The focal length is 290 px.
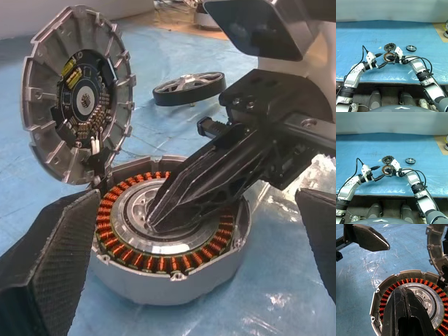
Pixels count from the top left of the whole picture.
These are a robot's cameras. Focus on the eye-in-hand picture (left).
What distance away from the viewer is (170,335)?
13.2 centimetres

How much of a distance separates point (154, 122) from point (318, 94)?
0.182 m

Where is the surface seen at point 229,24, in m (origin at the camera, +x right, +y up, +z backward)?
(0.028, 0.065, -0.129)

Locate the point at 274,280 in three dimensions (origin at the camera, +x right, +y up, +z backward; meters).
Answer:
(0.059, -0.062, -0.156)

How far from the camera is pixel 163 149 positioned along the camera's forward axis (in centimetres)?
25.8

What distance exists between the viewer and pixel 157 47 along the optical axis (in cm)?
54.0

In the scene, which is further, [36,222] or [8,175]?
[8,175]

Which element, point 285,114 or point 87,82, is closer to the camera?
point 285,114

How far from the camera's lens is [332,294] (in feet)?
0.256

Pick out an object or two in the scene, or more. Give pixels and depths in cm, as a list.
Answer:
- motor housing (174, 247): 13.4 cm
- lid (77, 95): 14.7 cm

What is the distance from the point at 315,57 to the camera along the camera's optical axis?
0.132m

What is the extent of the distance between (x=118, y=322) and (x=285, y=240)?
11.2 cm

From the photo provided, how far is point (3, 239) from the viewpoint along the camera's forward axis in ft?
0.577

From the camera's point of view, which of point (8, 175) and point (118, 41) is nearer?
point (118, 41)

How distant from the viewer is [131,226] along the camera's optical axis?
0.145 m

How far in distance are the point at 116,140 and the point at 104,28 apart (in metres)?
0.065

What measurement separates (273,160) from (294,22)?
0.061 m

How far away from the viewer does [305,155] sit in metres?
0.148
